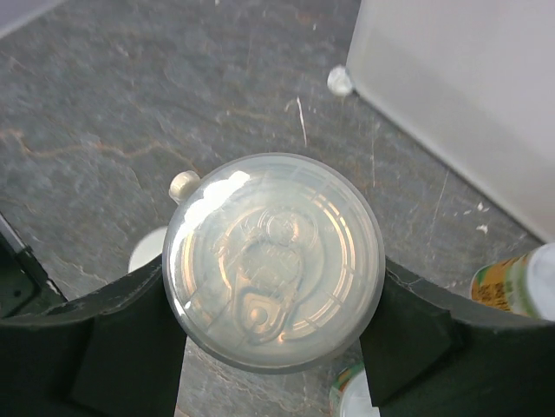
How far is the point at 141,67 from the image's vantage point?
1.405 feet

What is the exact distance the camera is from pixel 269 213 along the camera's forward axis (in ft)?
0.341

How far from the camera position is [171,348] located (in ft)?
0.350

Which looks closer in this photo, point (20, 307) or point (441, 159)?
point (20, 307)

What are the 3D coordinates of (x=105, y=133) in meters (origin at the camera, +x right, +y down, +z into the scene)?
(-0.201, -0.089, 0.392)

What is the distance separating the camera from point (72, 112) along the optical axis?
40.2 cm

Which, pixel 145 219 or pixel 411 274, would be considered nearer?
pixel 411 274

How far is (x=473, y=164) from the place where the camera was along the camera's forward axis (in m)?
0.345

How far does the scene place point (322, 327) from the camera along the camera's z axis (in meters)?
0.095

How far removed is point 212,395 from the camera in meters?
0.295

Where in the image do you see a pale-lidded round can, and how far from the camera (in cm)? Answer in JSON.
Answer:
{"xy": [272, 261], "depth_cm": 10.0}

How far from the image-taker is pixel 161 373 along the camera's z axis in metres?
0.098

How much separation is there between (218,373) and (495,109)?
13.16 inches

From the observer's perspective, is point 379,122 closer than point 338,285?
No

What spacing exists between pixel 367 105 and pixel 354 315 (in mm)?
361

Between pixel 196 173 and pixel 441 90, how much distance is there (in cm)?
26.1

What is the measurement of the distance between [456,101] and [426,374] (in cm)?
30.7

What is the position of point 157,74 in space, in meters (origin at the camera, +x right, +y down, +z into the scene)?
(-0.151, -0.170, 0.424)
